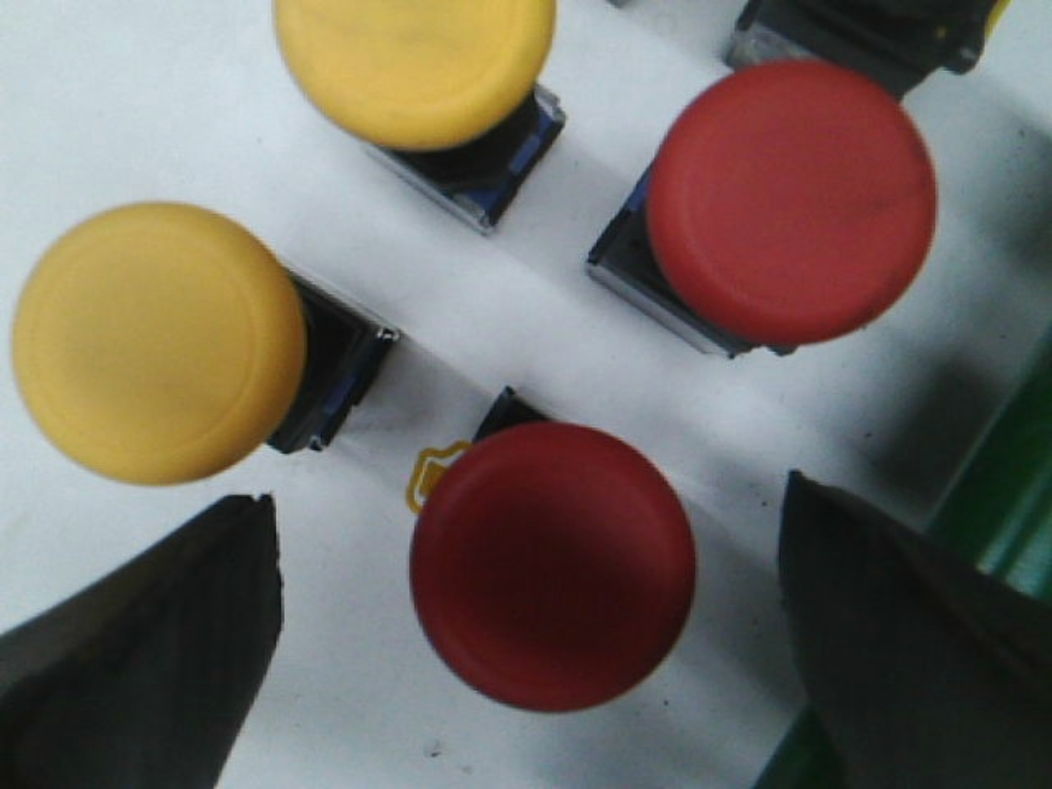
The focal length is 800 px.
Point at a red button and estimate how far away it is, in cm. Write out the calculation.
Location: (551, 566)
Edges: (553, 421), (553, 712)
Size in the image = 712 − 421 = 291 px
Physical size ≈ 3.8 cm
Depth = focal length × physical size / size in the image = 800 × 3.8 / 291 = 10.4 cm
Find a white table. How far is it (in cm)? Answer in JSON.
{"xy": [115, 115], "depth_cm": 18.2}
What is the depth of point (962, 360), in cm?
18.2
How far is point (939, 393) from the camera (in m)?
0.182
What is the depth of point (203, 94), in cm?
18.2
